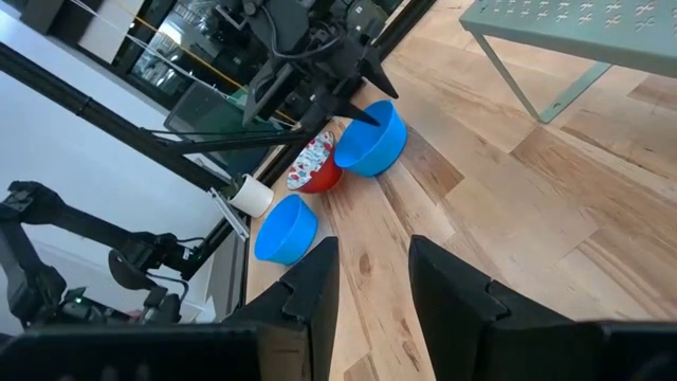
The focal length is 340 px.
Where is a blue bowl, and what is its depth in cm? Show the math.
Pixel: (294, 241)
Edge pixels: (269, 260), (306, 205)
Size in pixels = √((306 − 269)² + (260 − 205)²) = 66 px
Real size ≈ 10.3 cm
Distance from the camera = focal length × real size ÷ size in pixels = 340 × 10.3 ÷ 66 = 53.1 cm
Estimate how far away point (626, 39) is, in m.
0.143
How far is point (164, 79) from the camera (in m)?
3.324
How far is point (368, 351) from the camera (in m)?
0.337
